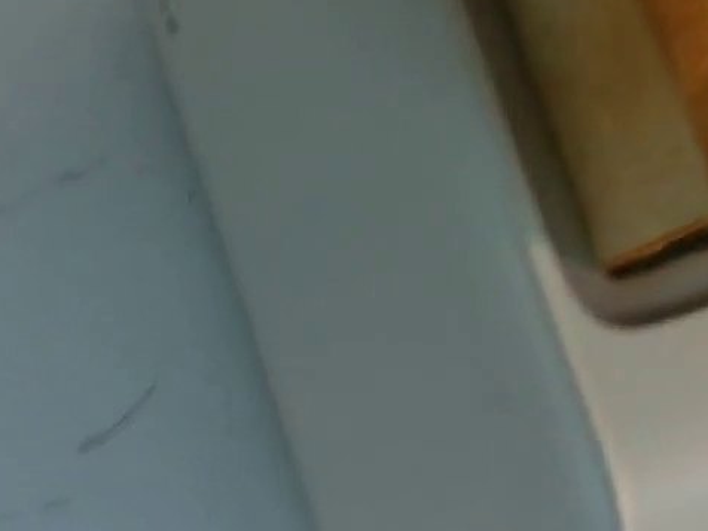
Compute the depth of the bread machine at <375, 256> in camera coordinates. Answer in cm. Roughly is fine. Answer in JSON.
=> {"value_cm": 28}
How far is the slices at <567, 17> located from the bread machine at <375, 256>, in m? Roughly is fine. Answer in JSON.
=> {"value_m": 0.07}
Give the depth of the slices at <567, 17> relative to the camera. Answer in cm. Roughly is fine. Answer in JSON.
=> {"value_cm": 23}
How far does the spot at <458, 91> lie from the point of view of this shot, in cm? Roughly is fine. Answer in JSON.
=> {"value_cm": 24}
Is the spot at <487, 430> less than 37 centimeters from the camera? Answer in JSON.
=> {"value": true}
